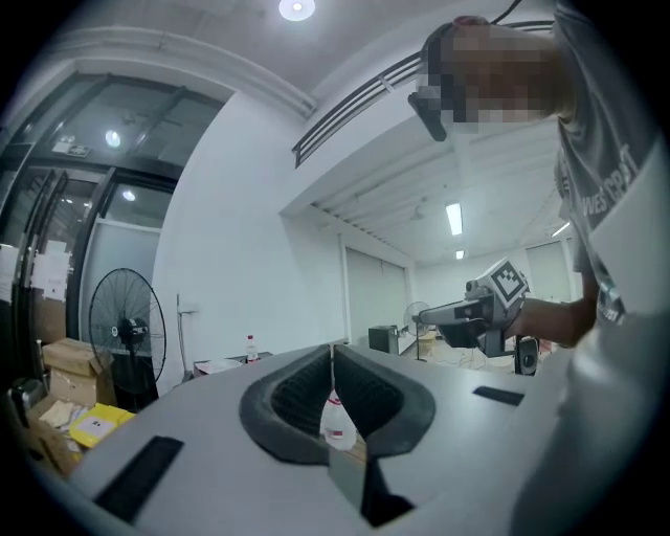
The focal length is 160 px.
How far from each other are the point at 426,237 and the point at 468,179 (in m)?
1.979

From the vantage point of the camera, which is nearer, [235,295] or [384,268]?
[235,295]

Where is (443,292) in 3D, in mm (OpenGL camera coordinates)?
(3720, -802, -4696)

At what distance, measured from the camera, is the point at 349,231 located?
9.186ft

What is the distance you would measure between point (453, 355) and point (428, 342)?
732 mm

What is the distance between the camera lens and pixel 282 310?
5.461ft

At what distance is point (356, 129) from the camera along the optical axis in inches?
43.24

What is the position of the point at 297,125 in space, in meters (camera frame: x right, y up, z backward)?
(-0.678, 2.766, -2.380)

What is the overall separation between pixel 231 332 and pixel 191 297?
0.471 m

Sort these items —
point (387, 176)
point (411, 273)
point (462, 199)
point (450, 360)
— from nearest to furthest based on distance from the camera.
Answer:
point (387, 176), point (462, 199), point (450, 360), point (411, 273)

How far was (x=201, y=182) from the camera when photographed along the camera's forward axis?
3.945 feet

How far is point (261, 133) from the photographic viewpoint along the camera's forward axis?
177.6 centimetres

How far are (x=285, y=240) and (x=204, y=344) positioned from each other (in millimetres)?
1378

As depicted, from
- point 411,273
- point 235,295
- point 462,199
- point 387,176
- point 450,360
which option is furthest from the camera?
point 411,273

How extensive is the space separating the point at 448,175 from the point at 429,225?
1.408m

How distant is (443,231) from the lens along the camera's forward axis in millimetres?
2991

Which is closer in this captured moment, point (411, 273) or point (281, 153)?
point (281, 153)

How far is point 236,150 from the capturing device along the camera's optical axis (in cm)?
149.5

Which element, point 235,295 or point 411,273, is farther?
point 411,273

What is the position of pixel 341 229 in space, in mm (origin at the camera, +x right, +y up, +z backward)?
(146, 667, -2637)

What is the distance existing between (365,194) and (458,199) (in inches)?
56.35

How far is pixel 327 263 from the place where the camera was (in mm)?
2310

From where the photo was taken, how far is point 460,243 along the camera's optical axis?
358.7cm
